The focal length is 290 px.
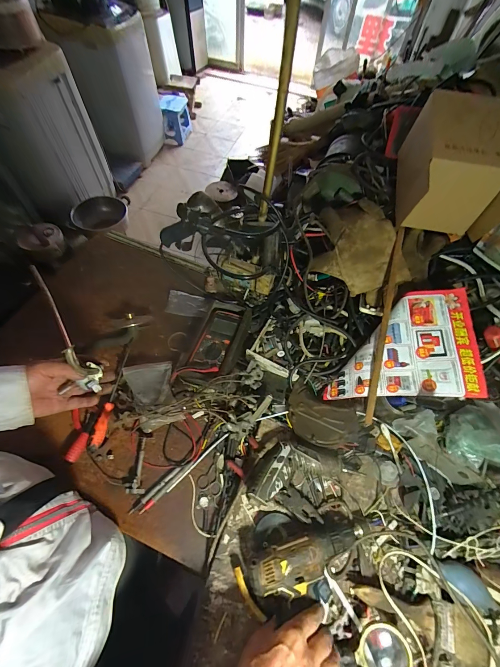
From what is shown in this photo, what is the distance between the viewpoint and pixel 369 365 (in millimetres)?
573

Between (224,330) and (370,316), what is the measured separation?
33.0 centimetres

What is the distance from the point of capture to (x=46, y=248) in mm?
1611

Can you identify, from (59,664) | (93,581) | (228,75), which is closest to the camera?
(59,664)

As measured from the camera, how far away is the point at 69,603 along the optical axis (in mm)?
364

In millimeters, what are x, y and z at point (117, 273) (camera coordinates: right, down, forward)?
(-361, -164, 799)

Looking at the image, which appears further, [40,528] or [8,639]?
[40,528]

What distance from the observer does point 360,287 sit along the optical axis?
24.69 inches

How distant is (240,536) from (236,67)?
7.491ft

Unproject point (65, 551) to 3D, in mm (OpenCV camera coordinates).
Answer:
(-235, 278, 374)

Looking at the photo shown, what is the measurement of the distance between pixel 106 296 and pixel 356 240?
636mm

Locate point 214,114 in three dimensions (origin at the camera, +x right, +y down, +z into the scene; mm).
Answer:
(-222, -1372, 1837)

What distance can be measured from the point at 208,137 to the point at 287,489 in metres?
2.102

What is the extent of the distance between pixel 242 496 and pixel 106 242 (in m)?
0.764

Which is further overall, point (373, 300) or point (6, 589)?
point (373, 300)

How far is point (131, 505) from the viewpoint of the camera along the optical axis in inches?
21.54

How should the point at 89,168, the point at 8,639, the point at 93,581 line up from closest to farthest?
the point at 8,639 → the point at 93,581 → the point at 89,168

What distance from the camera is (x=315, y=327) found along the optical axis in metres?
0.654

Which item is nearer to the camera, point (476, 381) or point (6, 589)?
point (6, 589)

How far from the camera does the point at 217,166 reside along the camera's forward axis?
190.5cm

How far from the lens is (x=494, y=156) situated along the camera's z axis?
501mm

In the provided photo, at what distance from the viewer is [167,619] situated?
2.710 ft

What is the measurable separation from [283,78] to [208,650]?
0.793m
